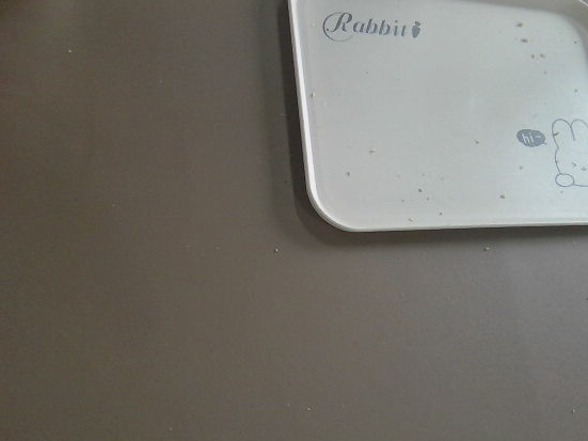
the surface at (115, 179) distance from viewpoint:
12.6 inches
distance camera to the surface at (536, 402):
13.6 inches
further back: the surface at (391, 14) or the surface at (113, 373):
The surface at (391, 14)
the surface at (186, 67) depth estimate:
13.9 inches
